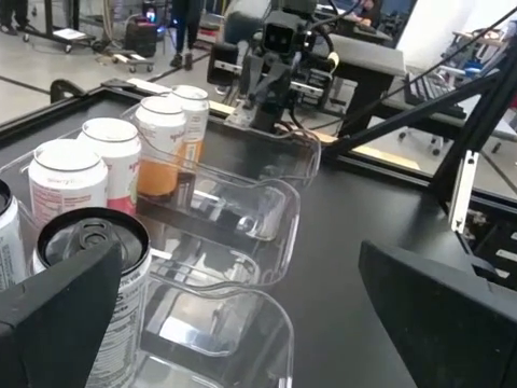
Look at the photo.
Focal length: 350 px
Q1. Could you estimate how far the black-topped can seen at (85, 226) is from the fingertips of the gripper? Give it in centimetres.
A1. 10.2 cm

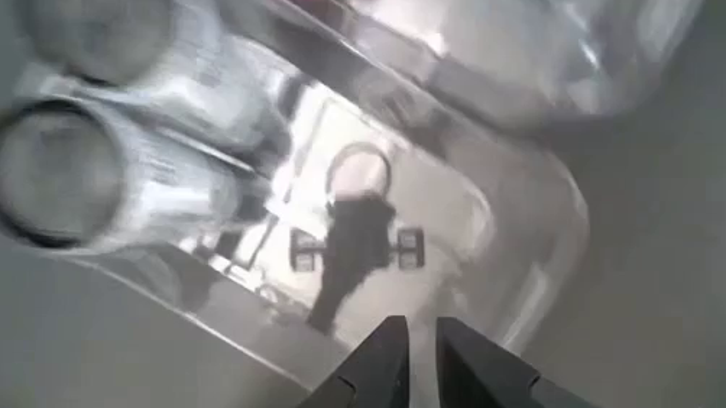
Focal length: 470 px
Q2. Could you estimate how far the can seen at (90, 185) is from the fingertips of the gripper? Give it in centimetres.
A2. 13.9 cm

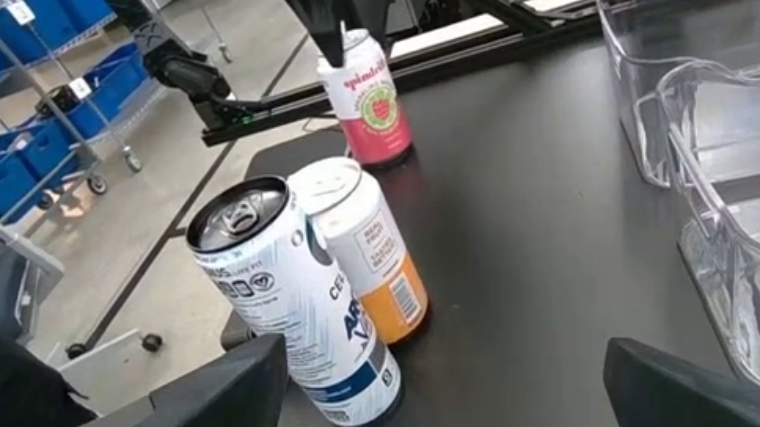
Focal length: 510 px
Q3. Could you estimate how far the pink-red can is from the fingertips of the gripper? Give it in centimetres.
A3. 43.7 cm

